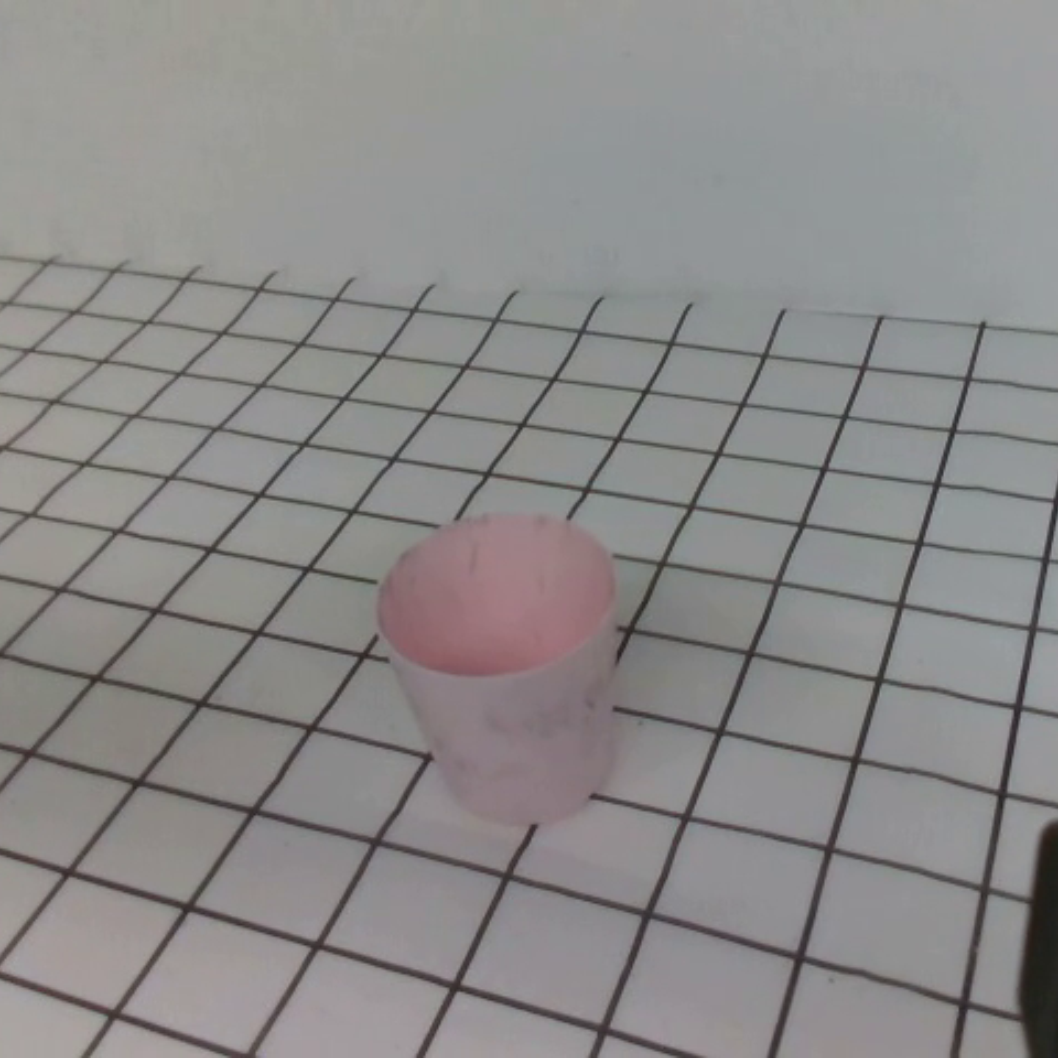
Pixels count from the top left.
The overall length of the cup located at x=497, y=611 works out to 0.10 meters.
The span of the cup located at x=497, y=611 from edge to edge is 0.07 meters.
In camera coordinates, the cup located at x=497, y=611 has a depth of 0.43 meters.
